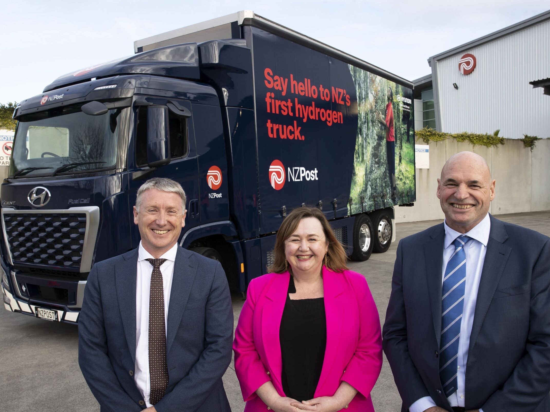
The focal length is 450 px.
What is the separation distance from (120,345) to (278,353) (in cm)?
72

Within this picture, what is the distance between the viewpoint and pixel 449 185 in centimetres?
197

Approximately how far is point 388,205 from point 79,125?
257 inches

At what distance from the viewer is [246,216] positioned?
5805 millimetres

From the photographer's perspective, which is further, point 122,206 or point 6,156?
point 6,156

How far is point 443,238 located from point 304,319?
76 cm

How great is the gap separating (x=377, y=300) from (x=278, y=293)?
14.5 ft

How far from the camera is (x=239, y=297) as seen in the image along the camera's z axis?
270 inches

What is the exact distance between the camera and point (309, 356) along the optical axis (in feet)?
7.09

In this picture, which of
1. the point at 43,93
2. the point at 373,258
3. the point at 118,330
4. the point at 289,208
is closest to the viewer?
the point at 118,330

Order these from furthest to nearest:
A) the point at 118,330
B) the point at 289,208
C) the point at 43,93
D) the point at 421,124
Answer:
1. the point at 421,124
2. the point at 289,208
3. the point at 43,93
4. the point at 118,330

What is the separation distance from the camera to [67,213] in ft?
14.7

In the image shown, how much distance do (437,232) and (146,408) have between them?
1.54 m

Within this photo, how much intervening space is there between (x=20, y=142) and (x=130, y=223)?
1877 millimetres

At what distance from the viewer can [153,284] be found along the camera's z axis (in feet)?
6.81

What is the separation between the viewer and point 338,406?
6.90ft

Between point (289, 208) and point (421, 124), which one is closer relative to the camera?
point (289, 208)

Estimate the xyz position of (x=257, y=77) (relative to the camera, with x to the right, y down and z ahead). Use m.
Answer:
(-0.23, -1.71, 6.03)

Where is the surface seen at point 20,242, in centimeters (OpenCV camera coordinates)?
(-269, 38, 485)

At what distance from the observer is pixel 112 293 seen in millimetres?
2042

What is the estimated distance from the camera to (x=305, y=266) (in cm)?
225

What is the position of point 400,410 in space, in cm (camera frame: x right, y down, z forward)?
(88, 143, 314)
